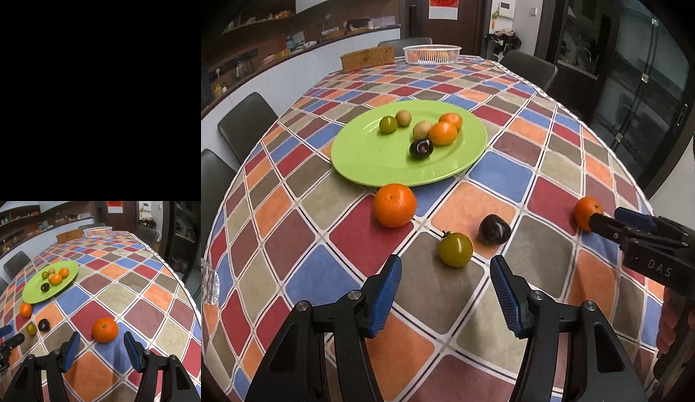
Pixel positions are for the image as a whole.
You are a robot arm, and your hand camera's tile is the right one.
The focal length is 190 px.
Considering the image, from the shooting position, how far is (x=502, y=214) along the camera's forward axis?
0.19m

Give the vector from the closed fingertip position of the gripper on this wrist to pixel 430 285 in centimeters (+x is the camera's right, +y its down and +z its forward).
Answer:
(-1.3, 2.7, 1.8)

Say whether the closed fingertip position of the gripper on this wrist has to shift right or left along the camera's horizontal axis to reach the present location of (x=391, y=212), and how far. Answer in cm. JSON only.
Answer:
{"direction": "left", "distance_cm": 4.6}

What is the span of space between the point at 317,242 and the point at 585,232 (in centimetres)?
30.1

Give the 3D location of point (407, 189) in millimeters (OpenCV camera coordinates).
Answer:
(-34, -18, 167)

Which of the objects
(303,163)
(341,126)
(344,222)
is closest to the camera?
(344,222)

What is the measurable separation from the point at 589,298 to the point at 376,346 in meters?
0.20

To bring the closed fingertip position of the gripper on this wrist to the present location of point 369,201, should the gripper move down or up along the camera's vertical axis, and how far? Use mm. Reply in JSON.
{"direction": "up", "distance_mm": 45}

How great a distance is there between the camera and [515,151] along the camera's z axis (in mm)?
260

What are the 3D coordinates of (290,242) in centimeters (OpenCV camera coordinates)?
(-17.7, 3.6, 16.0)

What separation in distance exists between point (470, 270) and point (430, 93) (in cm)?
40.4

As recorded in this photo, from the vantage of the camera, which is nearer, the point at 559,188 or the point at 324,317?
the point at 324,317

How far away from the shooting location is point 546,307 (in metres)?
0.07

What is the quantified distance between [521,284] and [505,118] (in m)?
0.34

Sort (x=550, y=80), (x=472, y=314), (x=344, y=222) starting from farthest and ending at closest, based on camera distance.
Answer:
(x=550, y=80), (x=344, y=222), (x=472, y=314)

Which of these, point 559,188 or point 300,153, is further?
point 300,153

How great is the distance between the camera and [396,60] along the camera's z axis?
735mm

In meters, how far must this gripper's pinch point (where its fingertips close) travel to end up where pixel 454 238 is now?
0.02

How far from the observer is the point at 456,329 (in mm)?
127

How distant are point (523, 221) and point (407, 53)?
2.825 feet

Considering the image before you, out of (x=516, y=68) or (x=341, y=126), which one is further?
(x=516, y=68)

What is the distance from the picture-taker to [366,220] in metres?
0.18

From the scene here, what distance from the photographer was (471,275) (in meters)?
0.15

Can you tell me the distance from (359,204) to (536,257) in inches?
7.50

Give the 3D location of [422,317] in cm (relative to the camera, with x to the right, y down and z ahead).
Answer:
(-1.8, 8.4, 13.2)

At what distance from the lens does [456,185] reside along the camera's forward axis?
0.21 metres

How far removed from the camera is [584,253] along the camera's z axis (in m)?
0.17
